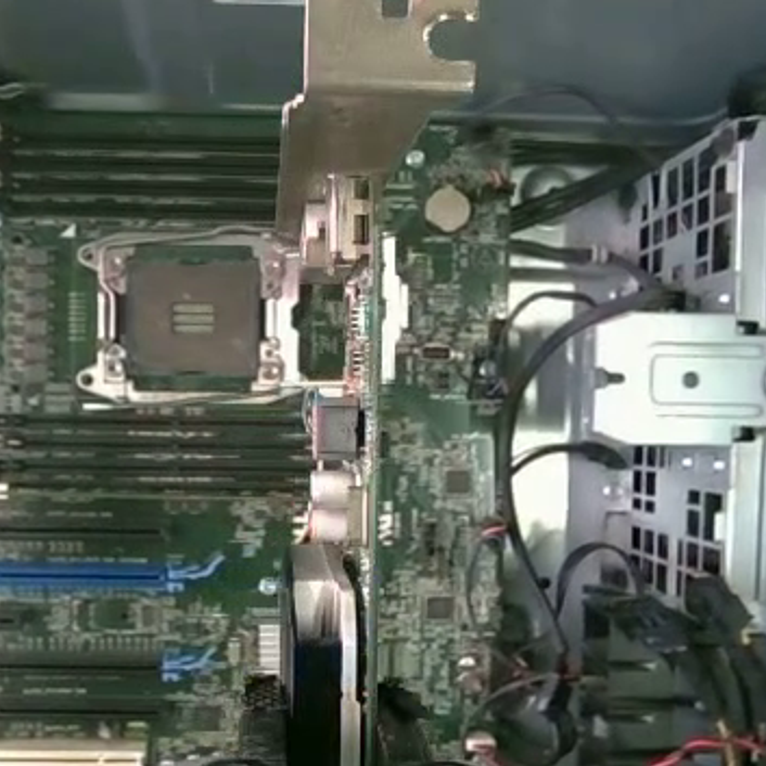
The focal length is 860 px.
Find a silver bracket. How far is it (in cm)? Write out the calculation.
Pixel: (678, 376)
Opposite edges: (708, 315), (708, 443)
Size in the image = 443 − 315 = 128 px
True size ≈ 4.7 cm
Distance = focal length × true size / size in the image = 860 × 4.7 / 128 = 31.6 cm
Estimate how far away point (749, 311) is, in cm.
31.5
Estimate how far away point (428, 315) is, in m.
0.390
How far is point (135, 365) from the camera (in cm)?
38.3
